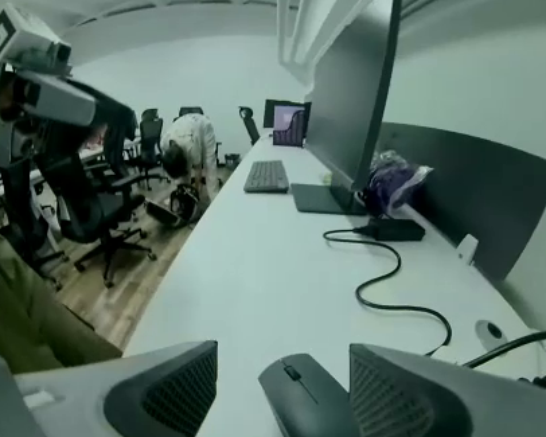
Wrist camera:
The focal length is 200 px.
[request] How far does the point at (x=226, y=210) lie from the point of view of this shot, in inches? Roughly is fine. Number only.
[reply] 20
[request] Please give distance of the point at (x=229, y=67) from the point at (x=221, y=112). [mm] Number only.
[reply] 803
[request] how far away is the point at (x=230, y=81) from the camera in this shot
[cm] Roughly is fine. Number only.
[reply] 332
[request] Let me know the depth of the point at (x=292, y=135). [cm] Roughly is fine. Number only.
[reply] 168
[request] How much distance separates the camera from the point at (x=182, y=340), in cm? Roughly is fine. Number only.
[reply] 19
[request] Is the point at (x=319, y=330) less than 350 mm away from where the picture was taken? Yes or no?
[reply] Yes
